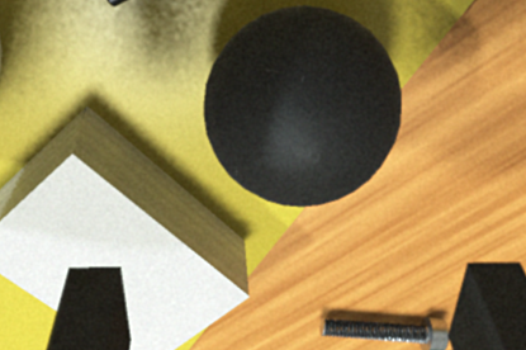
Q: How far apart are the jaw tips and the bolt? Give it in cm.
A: 11.7
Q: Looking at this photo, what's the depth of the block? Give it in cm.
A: 16.2
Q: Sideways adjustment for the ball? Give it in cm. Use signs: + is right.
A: +0.4
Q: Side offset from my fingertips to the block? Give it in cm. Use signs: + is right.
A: -3.7
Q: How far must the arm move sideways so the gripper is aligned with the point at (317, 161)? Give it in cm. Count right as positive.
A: +0.7
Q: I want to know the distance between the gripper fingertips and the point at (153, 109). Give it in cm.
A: 7.8
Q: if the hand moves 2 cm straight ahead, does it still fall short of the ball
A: Yep
